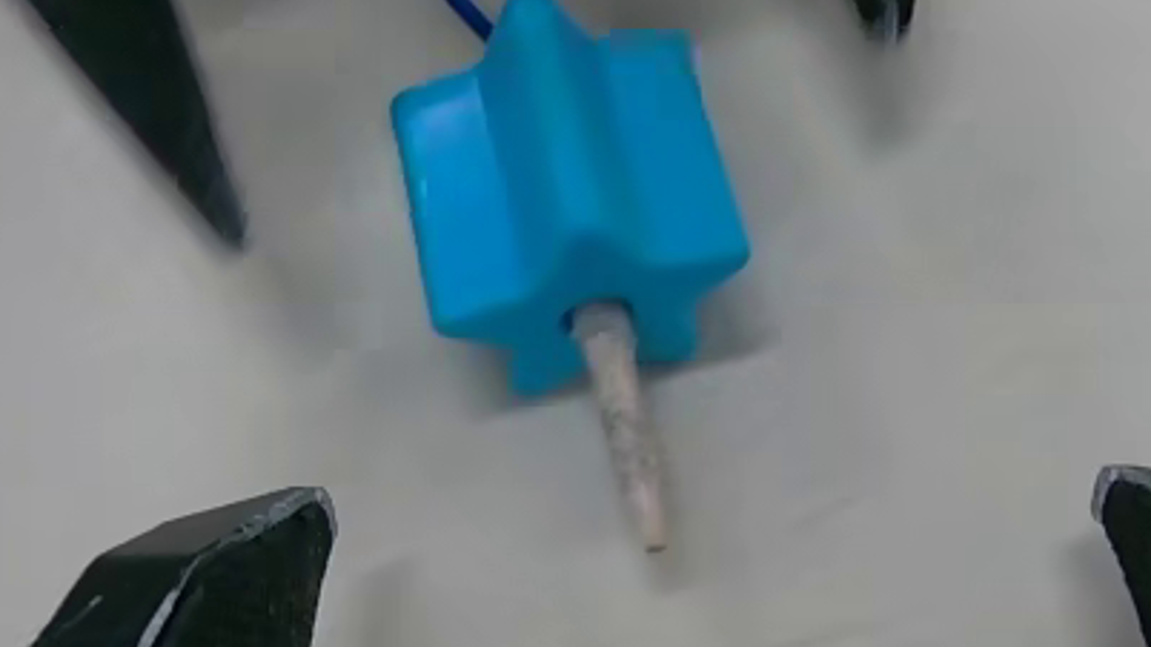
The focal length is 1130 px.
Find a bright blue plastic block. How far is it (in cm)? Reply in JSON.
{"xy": [568, 184], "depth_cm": 11.3}
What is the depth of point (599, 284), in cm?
11.7
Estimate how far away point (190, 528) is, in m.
0.088
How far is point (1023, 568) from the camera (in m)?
0.116
